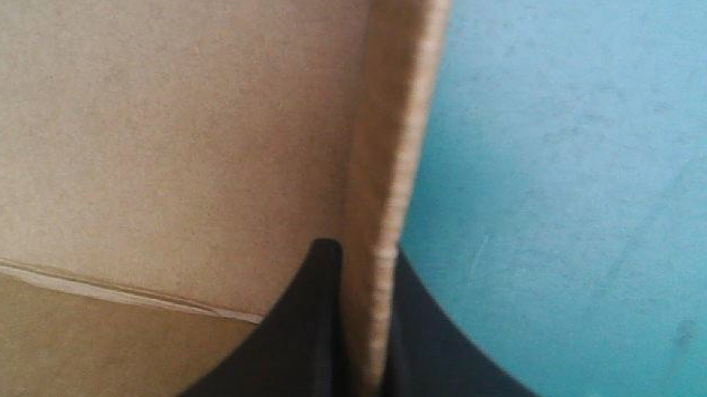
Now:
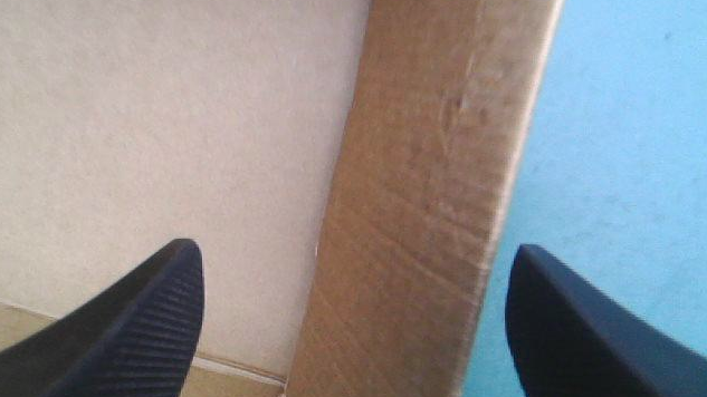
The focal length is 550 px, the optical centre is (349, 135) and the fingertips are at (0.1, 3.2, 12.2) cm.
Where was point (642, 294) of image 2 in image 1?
[639, 201]
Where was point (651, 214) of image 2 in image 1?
[653, 104]
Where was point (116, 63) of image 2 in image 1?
out of view
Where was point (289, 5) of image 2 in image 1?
out of view
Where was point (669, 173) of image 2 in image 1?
[680, 50]
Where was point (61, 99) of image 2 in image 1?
out of view
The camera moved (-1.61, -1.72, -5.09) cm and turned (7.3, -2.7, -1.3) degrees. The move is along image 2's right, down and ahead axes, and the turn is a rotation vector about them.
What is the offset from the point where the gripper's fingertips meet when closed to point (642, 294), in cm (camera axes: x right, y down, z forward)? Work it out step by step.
Same point in image 1: (639, 201)
Lens distortion: small
Without the rotation = (639, 201) rotated by (-7.3, 2.7, 1.3) degrees = (678, 284)
Shift in x = 678 - 642 = 36 px
Pixels from centre = 678 - 349 = 329 px
Depth = (focal length * move right - pixels from centre * move ahead) / shift = (550 * (-1.61) - 329 * (-5.09)) / 36 = (-885.5 - (-1674.61)) / 36 = 789.11 / 36 = 21.9 cm
Right of the camera: about 11.6 cm
Down from the camera: about 6.2 cm
Offset = (right, down, depth) - fingertips = (11.6, 6.2, 21.9) - (0.1, 3.2, 12.2) = (11.5, 3.0, 9.7) cm
Between the fingers? no
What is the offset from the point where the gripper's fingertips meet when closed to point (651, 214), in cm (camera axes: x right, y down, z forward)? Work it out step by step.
Same point in image 1: (653, 104)
Lens distortion: small
Without the rotation = (653, 104) rotated by (-7.3, 2.7, 1.3) degrees = (688, 182)
Shift in x = 688 - 651 = 37 px
Pixels from centre = 688 - 349 = 339 px
Depth = (focal length * move right - pixels from centre * move ahead) / shift = (550 * (-1.61) - 339 * (-5.09)) / 37 = (-885.5 - (-1725.51)) / 37 = 840.01 / 37 = 22.7 cm
Right of the camera = (x - centre x) * depth / focal length = (651 - 349) * 22.7 / 550 = 12.5 cm
Down from the camera = (y - centre y) * depth / focal length = (214 - 135) * 22.7 / 550 = 3.3 cm
Offset = (right, down, depth) - fingertips = (12.5, 3.3, 22.7) - (0.1, 3.2, 12.2) = (12.4, 0.1, 10.5) cm
Between the fingers? no
